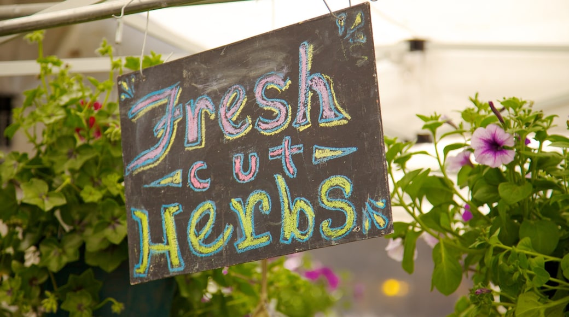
Relative to the camera, the white string located at column 144, row 41 sits at a depth of 4.5 feet.
From the lens, the green leaf located at column 445, row 270 is about 4.6 feet away.
Looking through the camera, the plant stem located at column 529, row 253 is about 4.2 feet away.
